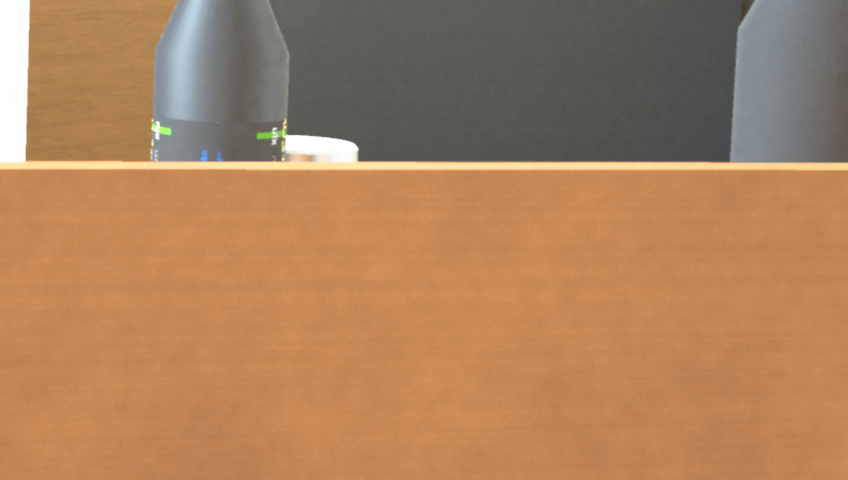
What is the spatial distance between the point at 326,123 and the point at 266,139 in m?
1.615

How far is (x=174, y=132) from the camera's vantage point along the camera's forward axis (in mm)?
1777

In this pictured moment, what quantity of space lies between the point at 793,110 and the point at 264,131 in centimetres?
39.9

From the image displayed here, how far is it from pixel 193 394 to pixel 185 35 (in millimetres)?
690

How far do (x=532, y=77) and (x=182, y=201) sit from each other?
2388mm

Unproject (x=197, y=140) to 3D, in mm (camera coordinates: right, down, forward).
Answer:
(-126, -55, 1771)

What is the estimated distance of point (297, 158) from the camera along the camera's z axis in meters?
1.845

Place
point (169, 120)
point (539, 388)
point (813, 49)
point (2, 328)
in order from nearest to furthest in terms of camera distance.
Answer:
point (2, 328) → point (539, 388) → point (813, 49) → point (169, 120)

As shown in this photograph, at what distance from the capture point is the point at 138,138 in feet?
19.992

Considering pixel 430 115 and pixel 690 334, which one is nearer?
pixel 690 334

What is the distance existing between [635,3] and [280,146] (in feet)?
5.706

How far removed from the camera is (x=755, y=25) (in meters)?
1.494

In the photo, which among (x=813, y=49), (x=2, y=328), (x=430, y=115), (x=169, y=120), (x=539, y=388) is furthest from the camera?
(x=430, y=115)

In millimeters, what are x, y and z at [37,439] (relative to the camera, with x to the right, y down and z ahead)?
(-132, 68, 1088)

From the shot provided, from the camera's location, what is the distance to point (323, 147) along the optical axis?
186.5 centimetres

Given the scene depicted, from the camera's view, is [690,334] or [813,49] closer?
[690,334]

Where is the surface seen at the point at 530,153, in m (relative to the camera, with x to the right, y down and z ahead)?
(0.117, -0.095, 3.479)

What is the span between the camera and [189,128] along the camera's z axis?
1.772m

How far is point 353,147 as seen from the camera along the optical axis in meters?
1.875

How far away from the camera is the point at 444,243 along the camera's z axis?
112.7cm

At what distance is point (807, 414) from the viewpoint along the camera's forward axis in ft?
3.889

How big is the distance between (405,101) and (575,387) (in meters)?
2.280

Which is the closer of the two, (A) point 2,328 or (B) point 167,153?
(A) point 2,328
